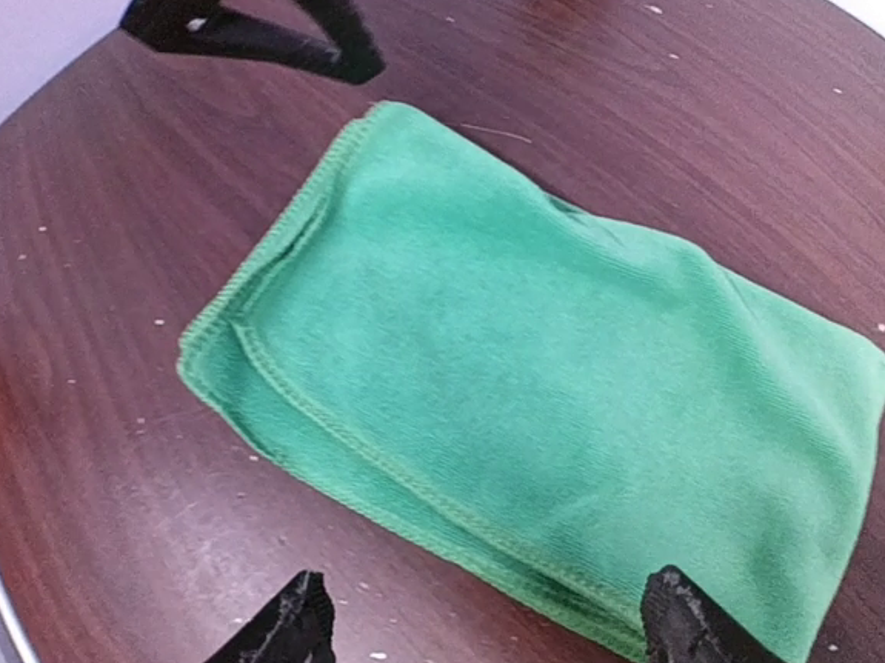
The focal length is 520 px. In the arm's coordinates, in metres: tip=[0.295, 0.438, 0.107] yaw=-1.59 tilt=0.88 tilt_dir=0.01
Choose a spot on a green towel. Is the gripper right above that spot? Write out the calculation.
Green towel: at (531, 383)
Where the gripper would land: (498, 584)
Offset right in the image ~ 0.014 m
Offset up in the image ~ 0.070 m
Image right, in the arm's axes = (cos(yaw), sin(yaw)) = (cos(-1.59), sin(-1.59)) = (-0.019, -1.000)
Image up, in the arm's axes = (-sin(yaw), cos(yaw)) = (1.000, -0.019)
Move = offset right * image right + offset up * image up = 0.014 * (-0.019, -1.000) + 0.070 * (1.000, -0.019) = (0.070, -0.015) m
Goal = tip + move = (0.295, 0.438) + (0.070, -0.015) = (0.365, 0.423) m
Length of the move = sqrt(0.070**2 + (-0.015)**2) = 0.072 m
Lined up (within 0.02 m)? 0.072 >= 0.02, so no
